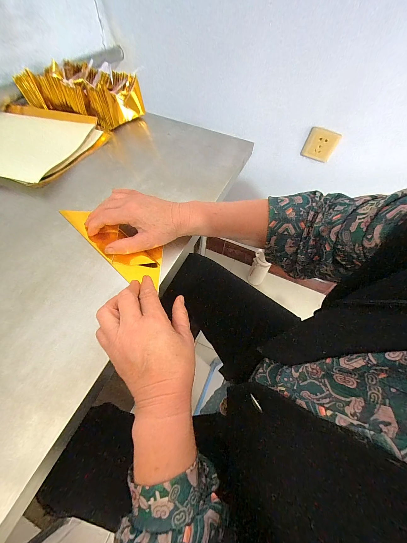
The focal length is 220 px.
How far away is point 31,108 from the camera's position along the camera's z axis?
0.506 meters

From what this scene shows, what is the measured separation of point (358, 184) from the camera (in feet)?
2.462

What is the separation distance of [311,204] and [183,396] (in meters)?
0.299

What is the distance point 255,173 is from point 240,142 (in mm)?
296

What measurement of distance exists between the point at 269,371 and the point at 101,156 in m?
0.500

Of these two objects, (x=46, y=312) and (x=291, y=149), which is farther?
(x=291, y=149)

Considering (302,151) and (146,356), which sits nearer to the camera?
(146,356)

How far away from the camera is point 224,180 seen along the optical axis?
1.457 feet

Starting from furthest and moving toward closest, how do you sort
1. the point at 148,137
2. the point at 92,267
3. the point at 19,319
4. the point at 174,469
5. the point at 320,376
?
the point at 148,137, the point at 92,267, the point at 19,319, the point at 320,376, the point at 174,469

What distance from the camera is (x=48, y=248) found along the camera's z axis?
0.328 meters

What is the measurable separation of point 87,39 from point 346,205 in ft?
2.903

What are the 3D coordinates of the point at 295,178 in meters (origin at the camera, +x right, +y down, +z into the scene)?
(0.327, -0.329, 0.790)

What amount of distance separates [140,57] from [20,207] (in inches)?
28.13

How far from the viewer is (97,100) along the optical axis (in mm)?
466

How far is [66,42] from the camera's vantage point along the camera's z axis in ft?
2.107

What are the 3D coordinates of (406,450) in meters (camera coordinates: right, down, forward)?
(0.125, 0.110, 0.137)

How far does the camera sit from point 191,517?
175 millimetres

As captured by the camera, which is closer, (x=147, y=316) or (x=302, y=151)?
(x=147, y=316)

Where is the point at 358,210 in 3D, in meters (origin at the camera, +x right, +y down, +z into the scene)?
(0.189, -0.075, 0.272)

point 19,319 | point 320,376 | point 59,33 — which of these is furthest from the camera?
point 59,33

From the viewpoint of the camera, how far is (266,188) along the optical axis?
0.838 m

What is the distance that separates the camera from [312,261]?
343mm

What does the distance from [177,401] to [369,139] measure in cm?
80.5
